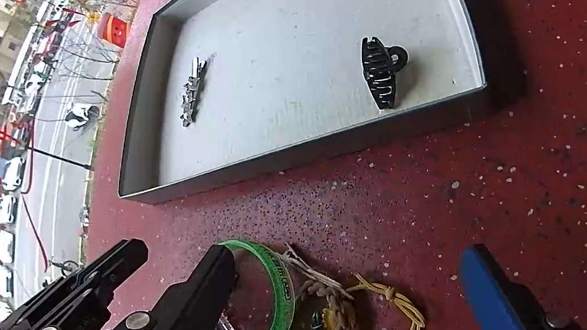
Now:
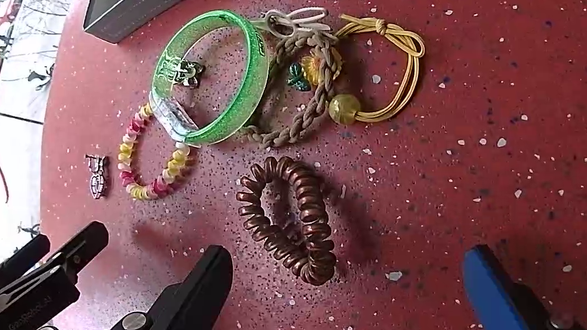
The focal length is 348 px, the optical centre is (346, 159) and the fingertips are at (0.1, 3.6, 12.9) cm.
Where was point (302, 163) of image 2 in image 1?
out of view
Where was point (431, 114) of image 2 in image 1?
out of view
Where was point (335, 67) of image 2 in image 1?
[349, 326]
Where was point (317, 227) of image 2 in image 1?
out of view
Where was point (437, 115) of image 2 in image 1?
out of view
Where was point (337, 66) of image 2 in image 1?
[351, 324]
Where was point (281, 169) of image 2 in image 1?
out of view
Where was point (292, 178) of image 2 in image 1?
out of view
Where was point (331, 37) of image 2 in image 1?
[346, 295]
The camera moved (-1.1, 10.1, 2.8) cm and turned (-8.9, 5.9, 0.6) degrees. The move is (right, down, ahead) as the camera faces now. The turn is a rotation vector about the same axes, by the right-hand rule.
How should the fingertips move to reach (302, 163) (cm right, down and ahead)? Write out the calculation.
In image 1: out of view, so can't triangulate
Estimated depth ~ 16.2 cm
Right of the camera = (x - centre x) * depth / focal length = (302 - 346) * 16.2 / 348 = -2.0 cm
Down from the camera = (y - centre y) * depth / focal length = (163 - 159) * 16.2 / 348 = 0.2 cm
Offset = (right, down, depth) - fingertips = (-2.0, 0.2, 16.2) - (0.1, 3.6, 12.9) = (-2.1, -3.4, 3.3) cm
Between the fingers? no
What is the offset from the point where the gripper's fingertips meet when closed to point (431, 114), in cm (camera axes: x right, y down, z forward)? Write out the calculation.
In image 1: out of view, so can't triangulate
Estimated depth ~ 14.4 cm
Right of the camera = (x - centre x) * depth / focal length = (431 - 346) * 14.4 / 348 = 3.5 cm
Down from the camera = (y - centre y) * depth / focal length = (114 - 159) * 14.4 / 348 = -1.9 cm
Offset = (right, down, depth) - fingertips = (3.5, -1.9, 14.4) - (0.1, 3.6, 12.9) = (3.4, -5.5, 1.5) cm
Between the fingers? no
